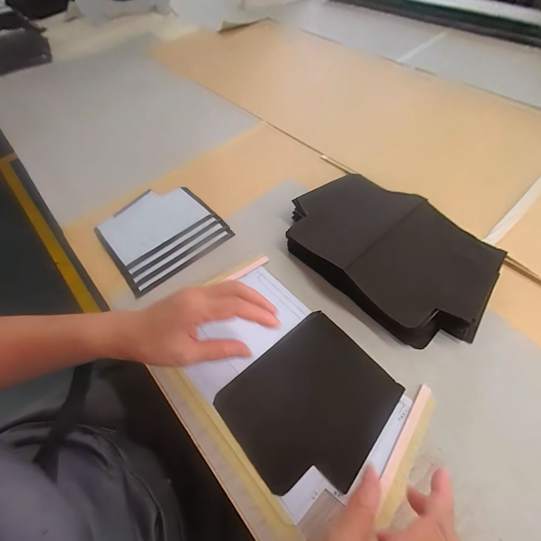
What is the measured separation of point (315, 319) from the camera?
35.0 cm

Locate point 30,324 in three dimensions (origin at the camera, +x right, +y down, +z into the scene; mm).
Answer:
(-243, 55, 272)

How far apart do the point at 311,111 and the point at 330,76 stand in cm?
23.5

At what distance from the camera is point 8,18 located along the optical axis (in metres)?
0.825

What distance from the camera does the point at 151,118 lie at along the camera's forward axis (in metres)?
0.902

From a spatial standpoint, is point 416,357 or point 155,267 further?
point 155,267

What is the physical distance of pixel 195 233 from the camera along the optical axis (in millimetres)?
438

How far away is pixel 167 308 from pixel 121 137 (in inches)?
36.99

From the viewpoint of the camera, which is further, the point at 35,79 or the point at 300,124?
the point at 300,124

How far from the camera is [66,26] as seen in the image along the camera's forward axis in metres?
1.020

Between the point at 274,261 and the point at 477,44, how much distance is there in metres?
0.804

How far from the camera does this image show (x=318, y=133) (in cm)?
160.8

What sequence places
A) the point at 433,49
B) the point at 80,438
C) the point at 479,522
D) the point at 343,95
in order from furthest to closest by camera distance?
1. the point at 343,95
2. the point at 433,49
3. the point at 80,438
4. the point at 479,522

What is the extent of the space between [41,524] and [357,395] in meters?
0.287

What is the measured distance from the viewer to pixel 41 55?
80.9cm

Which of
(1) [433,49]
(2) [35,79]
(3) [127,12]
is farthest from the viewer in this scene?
(3) [127,12]

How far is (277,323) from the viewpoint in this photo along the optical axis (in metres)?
0.266

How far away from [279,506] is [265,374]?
120 millimetres

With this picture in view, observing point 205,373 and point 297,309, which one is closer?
point 205,373

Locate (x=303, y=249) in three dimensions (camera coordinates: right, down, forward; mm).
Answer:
(47, -31, 386)

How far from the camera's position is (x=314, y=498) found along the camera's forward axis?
0.258m

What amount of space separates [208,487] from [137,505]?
0.104 m

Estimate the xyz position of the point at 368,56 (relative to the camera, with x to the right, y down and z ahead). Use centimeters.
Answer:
(39.2, -85.8, 107.9)
